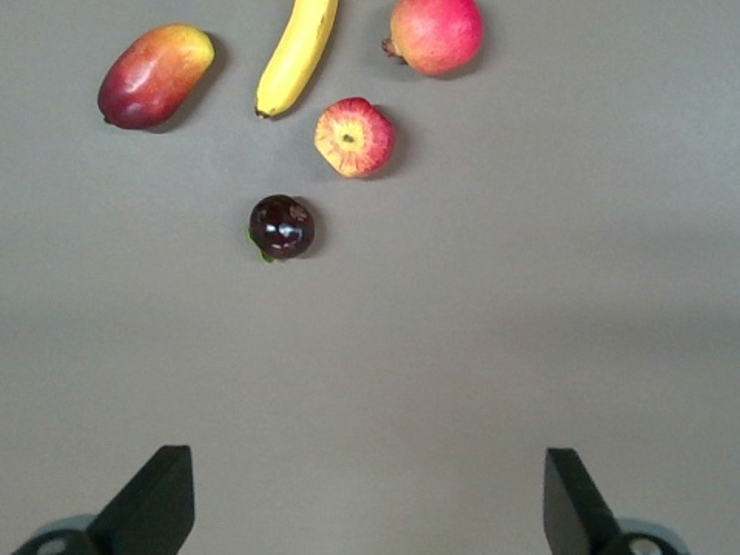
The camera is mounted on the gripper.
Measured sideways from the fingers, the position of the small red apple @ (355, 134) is 3.3 cm to the left.
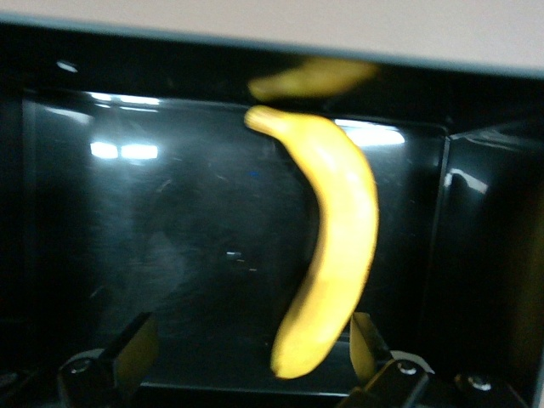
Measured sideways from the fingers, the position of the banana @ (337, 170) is 4.8 cm to the right.
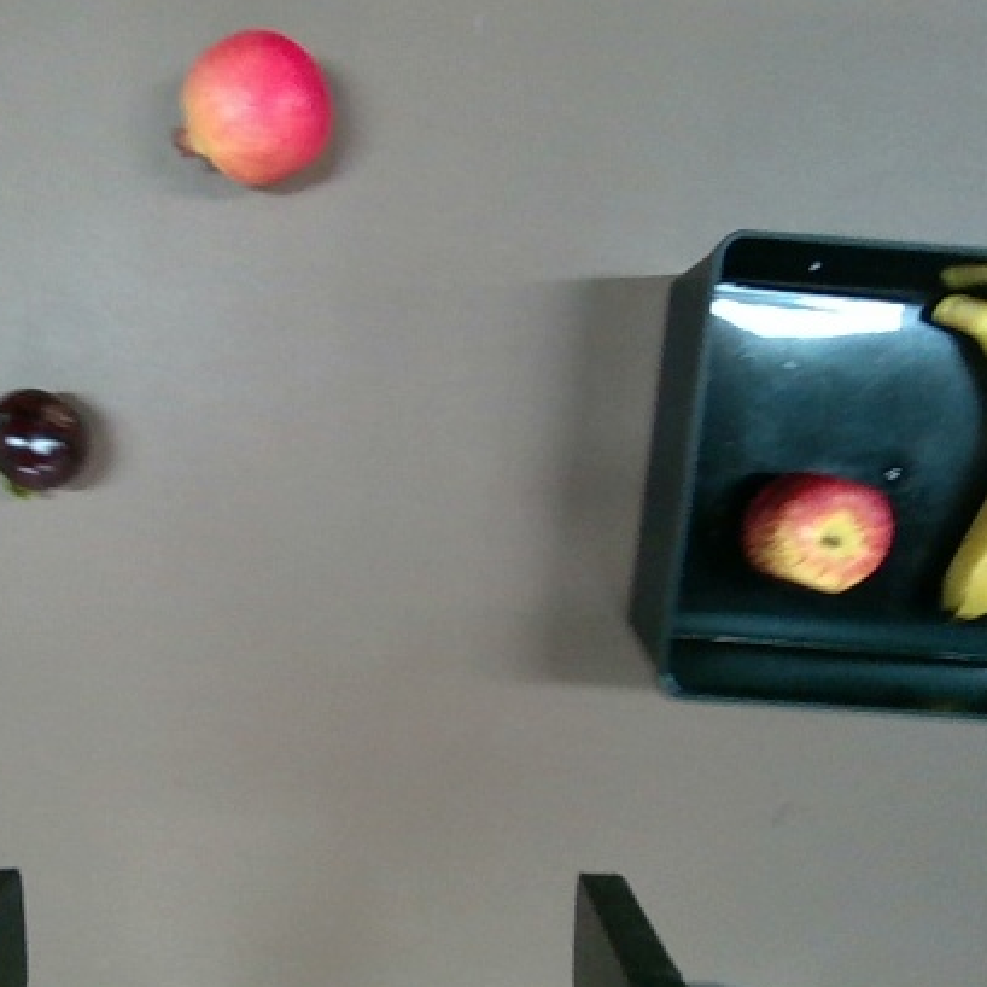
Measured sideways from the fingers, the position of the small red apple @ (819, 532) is 26.4 cm to the right.
